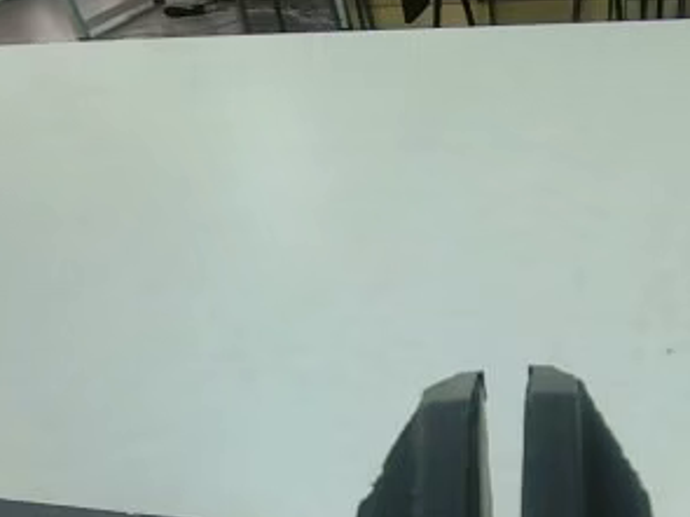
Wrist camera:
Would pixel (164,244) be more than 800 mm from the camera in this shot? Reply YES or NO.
NO
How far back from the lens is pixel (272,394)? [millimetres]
274 mm
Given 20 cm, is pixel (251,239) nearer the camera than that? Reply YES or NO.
NO
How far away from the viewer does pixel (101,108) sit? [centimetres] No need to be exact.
66 cm
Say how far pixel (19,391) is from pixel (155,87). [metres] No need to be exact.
0.41 m
